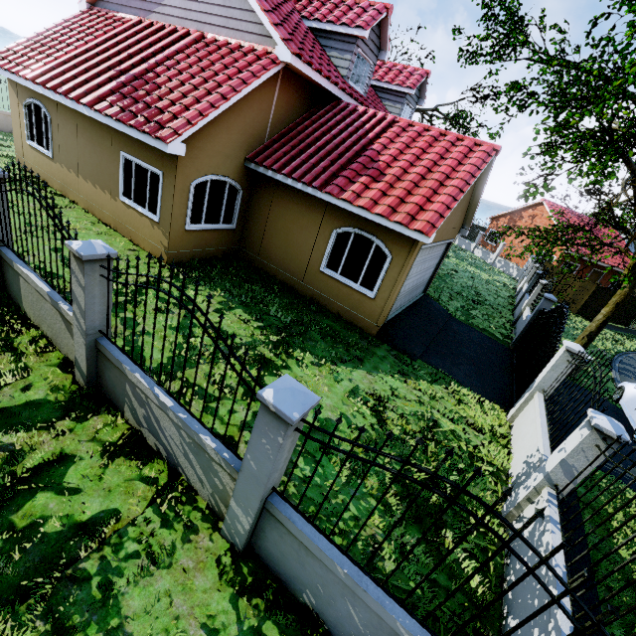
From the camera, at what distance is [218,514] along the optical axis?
4.04m

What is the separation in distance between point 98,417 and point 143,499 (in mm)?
1509

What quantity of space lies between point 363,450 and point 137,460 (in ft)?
11.6

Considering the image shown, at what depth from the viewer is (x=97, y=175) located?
1031cm

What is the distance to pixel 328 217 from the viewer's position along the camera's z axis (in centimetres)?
958

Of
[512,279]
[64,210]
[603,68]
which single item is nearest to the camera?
[603,68]

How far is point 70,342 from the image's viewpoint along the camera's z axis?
5.18 meters

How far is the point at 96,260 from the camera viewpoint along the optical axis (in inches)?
163

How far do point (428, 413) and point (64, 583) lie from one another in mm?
6553

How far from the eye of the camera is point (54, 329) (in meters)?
5.41

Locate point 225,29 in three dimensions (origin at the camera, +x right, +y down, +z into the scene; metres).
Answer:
(-2.91, -9.04, 9.96)

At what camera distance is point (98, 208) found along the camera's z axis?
10.8 m

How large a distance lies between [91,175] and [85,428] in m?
9.65

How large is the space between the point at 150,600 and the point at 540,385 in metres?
8.40

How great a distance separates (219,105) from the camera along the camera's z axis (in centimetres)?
813

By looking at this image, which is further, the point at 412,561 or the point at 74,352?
the point at 74,352

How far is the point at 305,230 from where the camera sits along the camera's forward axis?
10102 mm

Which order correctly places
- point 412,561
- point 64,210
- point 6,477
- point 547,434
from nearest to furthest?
point 6,477 < point 412,561 < point 547,434 < point 64,210

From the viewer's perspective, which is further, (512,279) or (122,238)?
(512,279)

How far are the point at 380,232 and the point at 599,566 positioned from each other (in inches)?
315

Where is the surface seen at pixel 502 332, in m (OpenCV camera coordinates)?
(7.95, 0.62, 13.71)

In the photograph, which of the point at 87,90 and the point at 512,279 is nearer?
the point at 87,90

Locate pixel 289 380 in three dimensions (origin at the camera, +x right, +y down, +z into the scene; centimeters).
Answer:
(-27, 59, 303)
